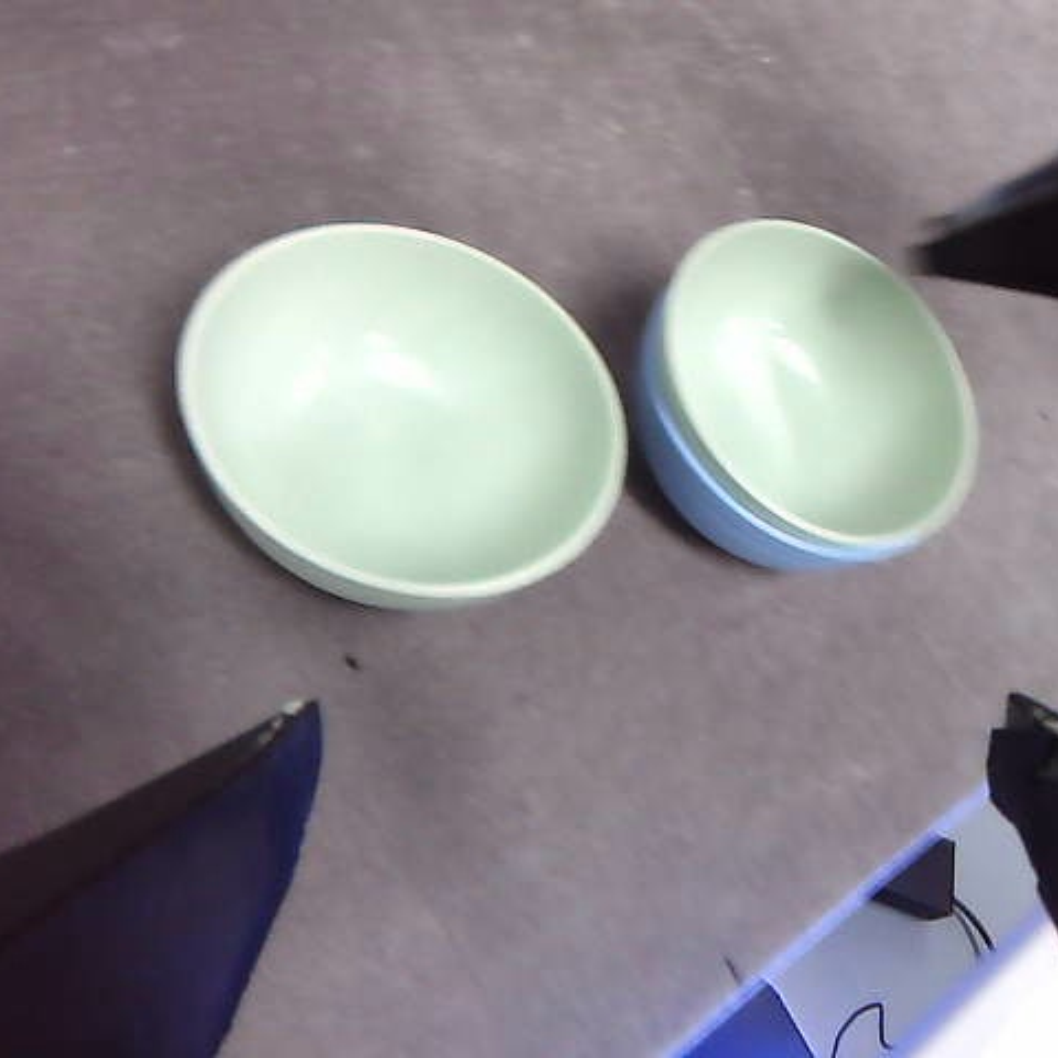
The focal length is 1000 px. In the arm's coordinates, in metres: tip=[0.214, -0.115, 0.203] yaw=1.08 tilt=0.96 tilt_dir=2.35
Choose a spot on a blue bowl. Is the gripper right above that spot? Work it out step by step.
Blue bowl: at (693, 486)
Going straight down, the gripper lands at: (393, 954)
Gap right in the picture ≈ 0.084 m
Gap up in the picture ≈ 0.164 m
Picture right, in the arm's axes = (cos(yaw), sin(yaw)) = (cos(1.08), sin(1.08)) = (0.471, 0.882)
Picture up, in the arm's axes = (-sin(yaw), cos(yaw)) = (-0.882, 0.471)
Move = gap right · picture right + gap up · picture up = 0.084 · (0.471, 0.882) + 0.164 · (-0.882, 0.471) = (-0.105, 0.151) m
Target = tip + move = (0.214, -0.115) + (-0.105, 0.151) = (0.109, 0.036) m
Distance to move = √((-0.105)² + 0.151²) = 0.184 m
Lined up (within 0.02 m)? 0.184 ≥ 0.02, so no
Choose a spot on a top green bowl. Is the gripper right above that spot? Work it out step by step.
Top green bowl: at (814, 375)
Going straight down, the gripper lands at: (393, 954)
Gap right in the picture ≈ 0.154 m
Gap up in the picture ≈ 0.252 m
Picture right, in the arm's axes = (cos(yaw), sin(yaw)) = (cos(1.08), sin(1.08)) = (0.471, 0.882)
Picture up, in the arm's axes = (-sin(yaw), cos(yaw)) = (-0.882, 0.471)
Move = gap right · picture right + gap up · picture up = 0.154 · (0.471, 0.882) + 0.252 · (-0.882, 0.471) = (-0.150, 0.255) m
Target = tip + move = (0.214, -0.115) + (-0.150, 0.255) = (0.064, 0.140) m
Distance to move = √((-0.150)² + 0.255²) = 0.296 m
Lined up (within 0.02 m)? 0.296 ≥ 0.02, so no
